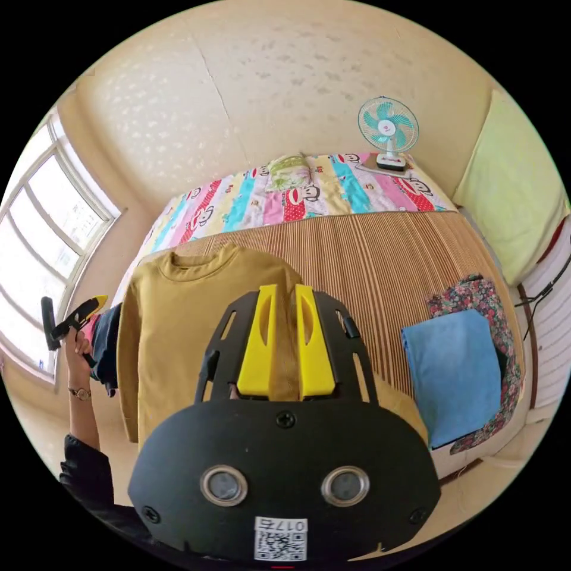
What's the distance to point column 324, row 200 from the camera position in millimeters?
Roughly 761 mm
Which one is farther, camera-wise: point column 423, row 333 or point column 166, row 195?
Point column 166, row 195
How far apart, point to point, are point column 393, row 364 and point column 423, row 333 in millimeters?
Roughly 116 mm
